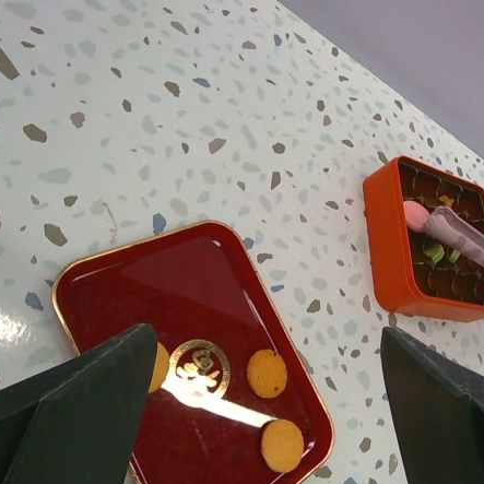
How far does the red tray seen at [188, 281] sit to either side of the jaws?
A: left 82 mm
B: right 82 mm
A
How far does the orange cookie seen at [266, 366] sit to either side of the jaws (millimetres)?
left 14 mm
Forward gap along the gripper's pointing direction between gripper tips and the red tray seen at [188, 281]?
A: 163 mm
B: 87 mm
C: 308 mm
A
